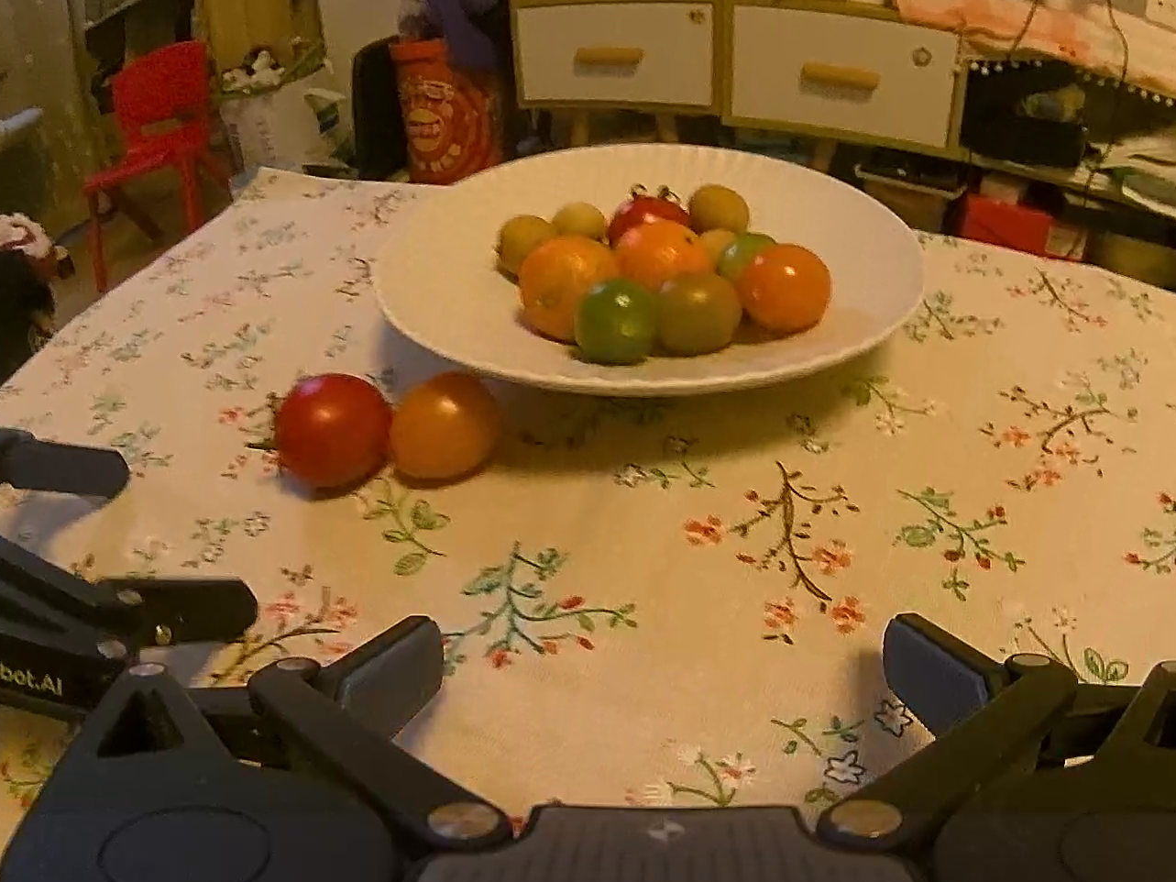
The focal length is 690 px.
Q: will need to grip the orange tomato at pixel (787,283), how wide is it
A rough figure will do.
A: 3 centimetres
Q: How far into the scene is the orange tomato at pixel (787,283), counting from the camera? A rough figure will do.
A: 21 centimetres
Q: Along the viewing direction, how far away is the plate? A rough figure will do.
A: 24 centimetres
